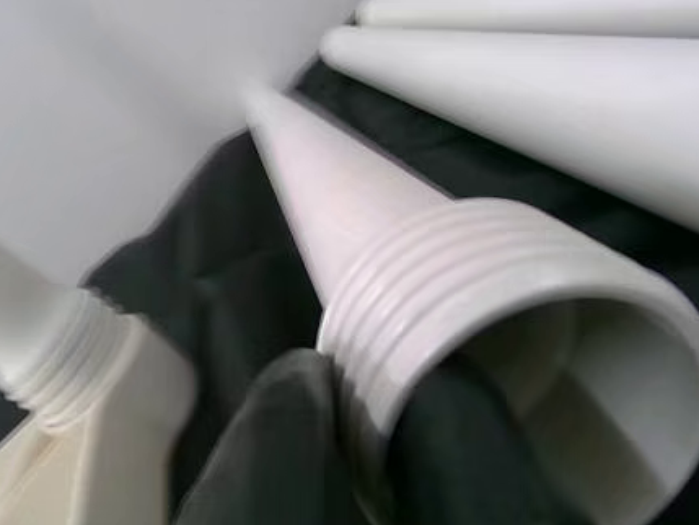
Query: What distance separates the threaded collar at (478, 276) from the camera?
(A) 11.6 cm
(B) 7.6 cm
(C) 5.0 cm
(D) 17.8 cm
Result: (B) 7.6 cm
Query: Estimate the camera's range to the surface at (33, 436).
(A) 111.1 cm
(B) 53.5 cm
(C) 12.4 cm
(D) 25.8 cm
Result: (D) 25.8 cm
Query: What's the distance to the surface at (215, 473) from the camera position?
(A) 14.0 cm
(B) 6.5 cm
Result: (B) 6.5 cm
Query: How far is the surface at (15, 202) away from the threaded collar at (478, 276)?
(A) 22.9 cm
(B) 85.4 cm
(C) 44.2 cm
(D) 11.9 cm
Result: (C) 44.2 cm
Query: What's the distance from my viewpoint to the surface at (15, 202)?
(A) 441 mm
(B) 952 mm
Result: (A) 441 mm
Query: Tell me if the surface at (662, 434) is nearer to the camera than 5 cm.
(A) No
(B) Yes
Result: (A) No
